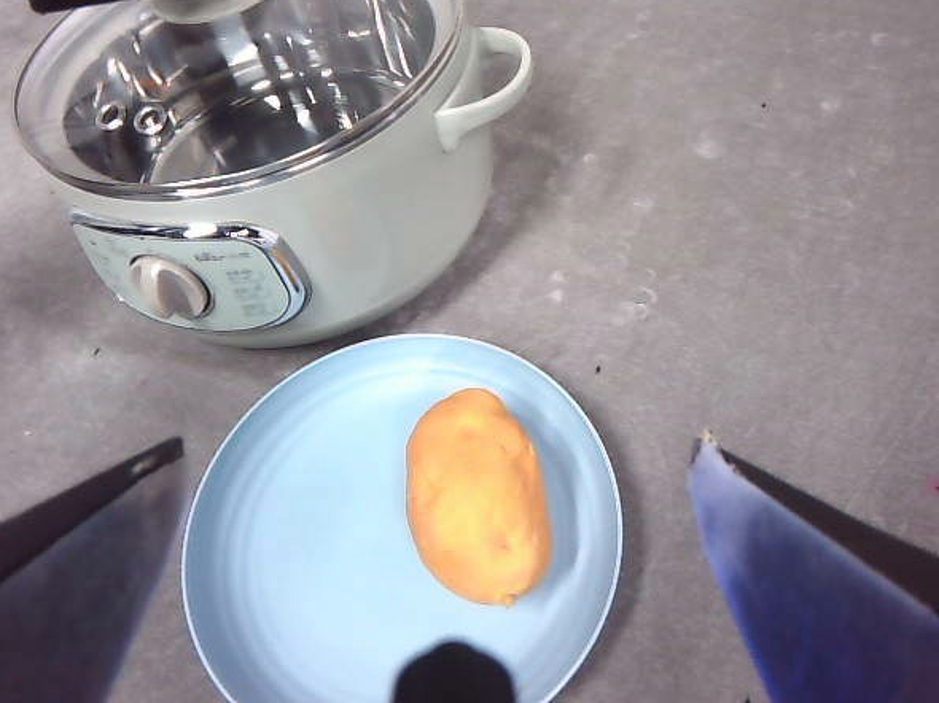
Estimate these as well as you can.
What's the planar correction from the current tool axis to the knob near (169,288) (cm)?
It's 13.1 centimeters left and 4.0 centimeters down.

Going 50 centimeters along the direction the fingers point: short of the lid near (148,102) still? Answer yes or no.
no

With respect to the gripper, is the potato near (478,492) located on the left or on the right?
Right, no doubt.

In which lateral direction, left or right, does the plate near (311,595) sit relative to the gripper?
Going by the photo, left.

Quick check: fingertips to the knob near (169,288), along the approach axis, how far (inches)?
Still 8.4 inches.

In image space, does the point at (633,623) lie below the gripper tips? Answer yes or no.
Yes.

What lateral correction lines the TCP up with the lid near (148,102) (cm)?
Close to 18.1 centimeters left.

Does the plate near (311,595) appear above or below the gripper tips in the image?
In the image, the plate near (311,595) is below the gripper tips.

